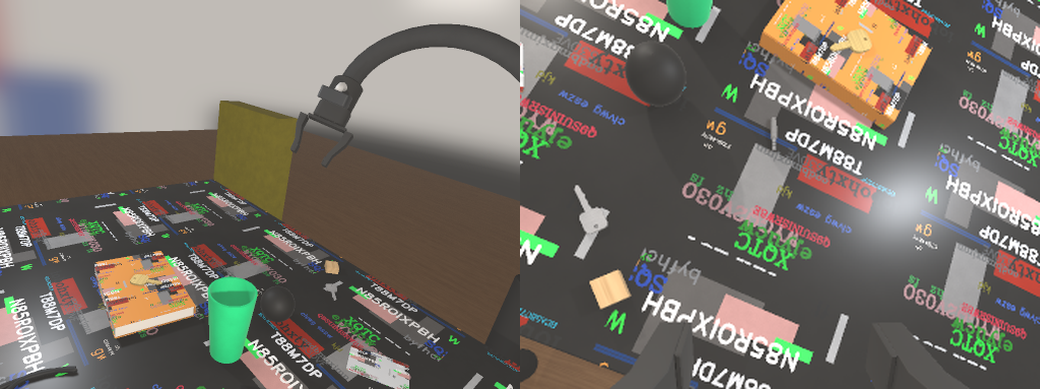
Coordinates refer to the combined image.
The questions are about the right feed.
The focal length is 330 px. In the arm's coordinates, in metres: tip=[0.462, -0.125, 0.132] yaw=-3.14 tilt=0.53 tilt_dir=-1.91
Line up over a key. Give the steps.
Key: pixel (590, 214)
Going straight down, the gripper lands at: (719, 311)
Gap right in the image ≈ -0.125 m
Gap up in the image ≈ 0.090 m
Image right, in the arm's axes = (cos(yaw), sin(yaw)) = (cos(-3.14), sin(-3.14)) = (-1.000, -0.002)
Image up, in the arm's axes = (-sin(yaw), cos(yaw)) = (0.002, -1.000)
Move = gap right × image right + gap up × image up = -0.125 × (-1.000, -0.002) + 0.090 × (0.002, -1.000) = (0.125, -0.090) m
New position = tip + move = (0.462, -0.125) + (0.125, -0.090) = (0.587, -0.215) m
Distance to move = √(0.125² + (-0.090)²) = 0.154 m
Lined up already (within 0.02 m)? 0.154 ≥ 0.02, so no
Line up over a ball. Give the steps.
Ball: pixel (655, 73)
Going straight down, the gripper lands at: (719, 311)
Gap right in the image ≈ -0.068 m
Gap up in the image ≈ 0.212 m
Image right, in the arm's axes = (cos(yaw), sin(yaw)) = (cos(-3.14), sin(-3.14)) = (-1.000, -0.002)
Image up, in the arm's axes = (-sin(yaw), cos(yaw)) = (0.002, -1.000)
Move = gap right × image right + gap up × image up = -0.068 × (-1.000, -0.002) + 0.212 × (0.002, -1.000) = (0.068, -0.212) m
New position = tip + move = (0.462, -0.125) + (0.068, -0.212) = (0.530, -0.337) m
Distance to move = √(0.068² + (-0.212)²) = 0.223 m
Lined up already (within 0.02 m)? 0.223 ≥ 0.02, so no
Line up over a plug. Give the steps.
Plug: pixel (774, 132)
Going straight down, the gripper lands at: (719, 311)
Gap right in the image ≈ 0.054 m
Gap up in the image ≈ 0.191 m
Image right, in the arm's axes = (cos(yaw), sin(yaw)) = (cos(-3.14), sin(-3.14)) = (-1.000, -0.002)
Image up, in the arm's axes = (-sin(yaw), cos(yaw)) = (0.002, -1.000)
Move = gap right × image right + gap up × image up = 0.054 × (-1.000, -0.002) + 0.191 × (0.002, -1.000) = (-0.054, -0.191) m
New position = tip + move = (0.462, -0.125) + (-0.054, -0.191) = (0.408, -0.316) m
Distance to move = √((-0.054)² + (-0.191)²) = 0.198 m
Lined up already (within 0.02 m)? 0.198 ≥ 0.02, so no
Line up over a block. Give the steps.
Block: pixel (610, 288)
Going straight down, the gripper lands at: (719, 311)
Gap right in the image ≈ -0.100 m
Gap up in the image ≈ 0.021 m
Image right, in the arm's axes = (cos(yaw), sin(yaw)) = (cos(-3.14), sin(-3.14)) = (-1.000, -0.002)
Image up, in the arm's axes = (-sin(yaw), cos(yaw)) = (0.002, -1.000)
Move = gap right × image right + gap up × image up = -0.100 × (-1.000, -0.002) + 0.021 × (0.002, -1.000) = (0.100, -0.021) m
New position = tip + move = (0.462, -0.125) + (0.100, -0.021) = (0.562, -0.146) m
Distance to move = √(0.100² + (-0.021)²) = 0.102 m
Lined up already (within 0.02 m)? 0.102 ≥ 0.02, so no
